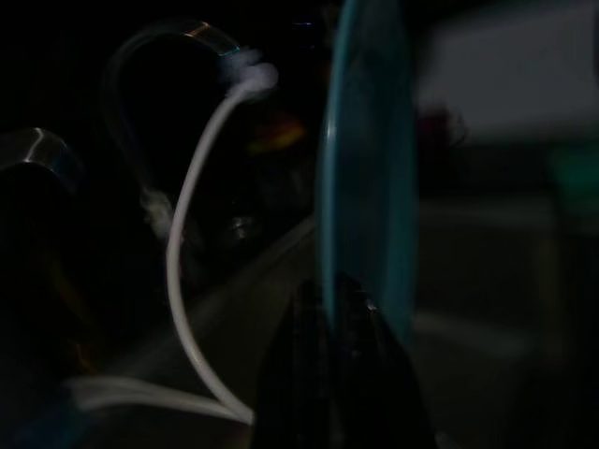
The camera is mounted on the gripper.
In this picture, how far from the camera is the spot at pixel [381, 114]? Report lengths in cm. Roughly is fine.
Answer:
18 cm
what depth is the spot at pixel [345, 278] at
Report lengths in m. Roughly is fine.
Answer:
0.10 m
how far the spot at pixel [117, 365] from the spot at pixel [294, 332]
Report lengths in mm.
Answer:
392 mm
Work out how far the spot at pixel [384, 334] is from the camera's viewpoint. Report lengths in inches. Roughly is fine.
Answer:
3 in
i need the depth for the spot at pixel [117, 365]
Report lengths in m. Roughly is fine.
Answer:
0.40 m
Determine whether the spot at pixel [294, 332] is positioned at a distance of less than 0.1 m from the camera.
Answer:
yes
